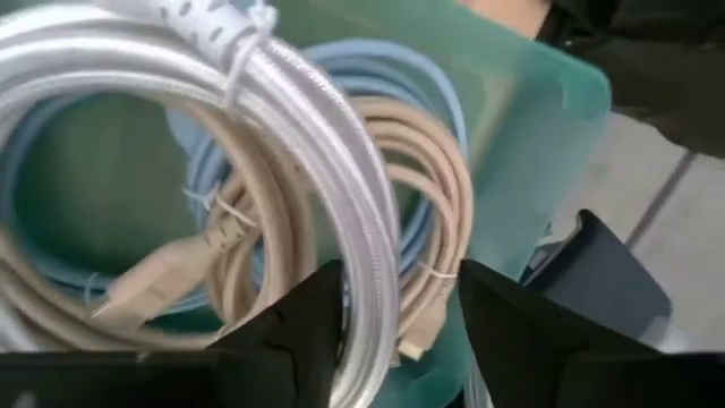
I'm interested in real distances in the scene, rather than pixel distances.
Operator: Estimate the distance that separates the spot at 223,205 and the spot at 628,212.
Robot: approximately 178.4 centimeters
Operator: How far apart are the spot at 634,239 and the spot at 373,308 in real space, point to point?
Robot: approximately 191.4 centimeters
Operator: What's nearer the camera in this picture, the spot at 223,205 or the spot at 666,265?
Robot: the spot at 223,205
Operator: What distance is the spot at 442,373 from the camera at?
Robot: approximately 22.2 centimeters
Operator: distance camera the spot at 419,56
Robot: approximately 15.9 centimeters
